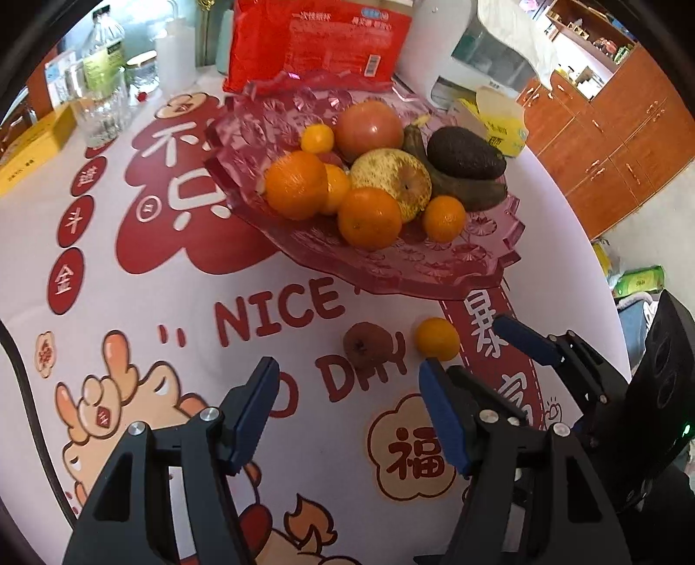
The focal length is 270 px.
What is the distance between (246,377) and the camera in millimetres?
161

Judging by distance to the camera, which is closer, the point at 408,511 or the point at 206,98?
the point at 408,511

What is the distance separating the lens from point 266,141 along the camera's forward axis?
0.199 metres

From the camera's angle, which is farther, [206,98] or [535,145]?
[535,145]

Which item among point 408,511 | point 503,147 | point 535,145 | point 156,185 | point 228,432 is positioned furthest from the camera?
point 535,145

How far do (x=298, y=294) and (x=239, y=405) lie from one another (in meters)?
0.116

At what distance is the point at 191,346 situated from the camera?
0.157 m

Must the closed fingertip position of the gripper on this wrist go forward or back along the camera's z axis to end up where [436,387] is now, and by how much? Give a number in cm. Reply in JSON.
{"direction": "back", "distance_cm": 3.5}

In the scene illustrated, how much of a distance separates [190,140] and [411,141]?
0.778ft

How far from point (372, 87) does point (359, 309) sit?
9.97 inches

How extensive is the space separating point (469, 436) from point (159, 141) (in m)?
0.360

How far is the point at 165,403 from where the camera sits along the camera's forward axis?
0.451 feet

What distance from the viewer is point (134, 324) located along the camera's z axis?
0.148 meters

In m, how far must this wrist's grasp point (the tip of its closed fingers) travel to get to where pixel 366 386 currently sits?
0.060

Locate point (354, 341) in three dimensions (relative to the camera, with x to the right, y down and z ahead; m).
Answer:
(0.005, 0.029, 0.167)

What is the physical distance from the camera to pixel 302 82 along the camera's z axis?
21.1 cm

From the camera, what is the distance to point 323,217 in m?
0.199

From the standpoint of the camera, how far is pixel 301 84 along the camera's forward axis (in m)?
0.211

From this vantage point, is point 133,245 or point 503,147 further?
point 503,147

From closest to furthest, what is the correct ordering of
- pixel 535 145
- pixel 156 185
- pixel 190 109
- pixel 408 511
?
pixel 408 511 < pixel 156 185 < pixel 190 109 < pixel 535 145

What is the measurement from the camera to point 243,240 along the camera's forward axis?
196mm

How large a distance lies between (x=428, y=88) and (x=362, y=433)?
0.505m

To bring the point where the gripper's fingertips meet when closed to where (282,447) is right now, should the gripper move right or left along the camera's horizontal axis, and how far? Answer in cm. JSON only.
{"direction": "left", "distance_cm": 4.0}

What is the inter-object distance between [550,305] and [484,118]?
0.315 meters

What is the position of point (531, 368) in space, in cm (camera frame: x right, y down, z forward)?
(20.0, 7.9, 22.9)

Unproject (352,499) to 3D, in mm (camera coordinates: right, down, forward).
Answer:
(4, 142, 146)

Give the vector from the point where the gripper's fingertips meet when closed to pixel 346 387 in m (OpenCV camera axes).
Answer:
(0.001, 0.029, 0.046)
